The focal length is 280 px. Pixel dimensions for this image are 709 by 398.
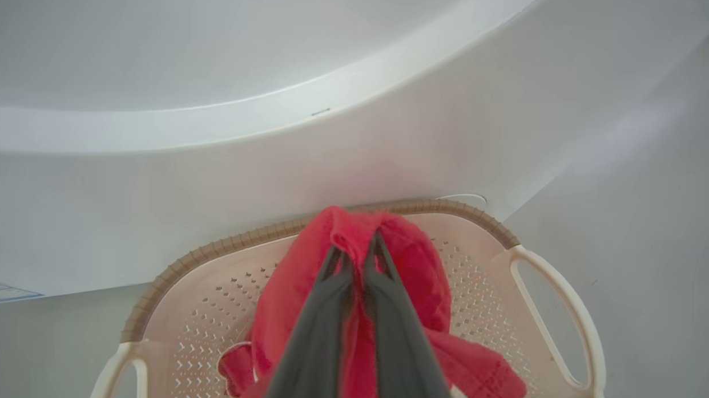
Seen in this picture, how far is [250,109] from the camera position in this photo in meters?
0.163

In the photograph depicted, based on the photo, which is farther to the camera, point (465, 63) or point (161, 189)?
point (161, 189)

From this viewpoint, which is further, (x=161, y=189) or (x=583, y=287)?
(x=583, y=287)

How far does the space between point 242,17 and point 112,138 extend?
0.350 ft

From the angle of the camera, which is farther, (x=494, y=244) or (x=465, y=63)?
(x=494, y=244)

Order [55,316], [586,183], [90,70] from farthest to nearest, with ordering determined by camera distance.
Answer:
[586,183] > [55,316] > [90,70]

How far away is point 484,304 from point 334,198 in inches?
6.27

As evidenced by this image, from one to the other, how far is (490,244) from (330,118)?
163 mm

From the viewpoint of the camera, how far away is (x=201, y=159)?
0.174 m

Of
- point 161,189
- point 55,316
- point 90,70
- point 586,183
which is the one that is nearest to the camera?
point 90,70

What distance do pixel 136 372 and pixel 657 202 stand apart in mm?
777

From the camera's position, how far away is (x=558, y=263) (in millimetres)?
399

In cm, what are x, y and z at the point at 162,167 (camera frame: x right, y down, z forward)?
(-12.1, -2.0, 17.4)

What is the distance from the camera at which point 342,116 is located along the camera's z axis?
0.162 metres

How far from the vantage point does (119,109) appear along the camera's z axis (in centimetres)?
15.2

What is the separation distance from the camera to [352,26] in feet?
0.448

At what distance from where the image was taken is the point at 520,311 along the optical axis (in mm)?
202

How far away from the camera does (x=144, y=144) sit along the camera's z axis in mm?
164

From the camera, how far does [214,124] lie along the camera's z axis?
0.540ft

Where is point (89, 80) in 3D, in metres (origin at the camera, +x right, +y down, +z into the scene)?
(-0.133, -0.060, 0.137)

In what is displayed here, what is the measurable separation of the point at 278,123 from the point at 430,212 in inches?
6.09

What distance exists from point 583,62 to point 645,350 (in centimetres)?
42.4

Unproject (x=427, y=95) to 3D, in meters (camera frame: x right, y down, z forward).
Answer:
(0.042, -0.060, 0.161)
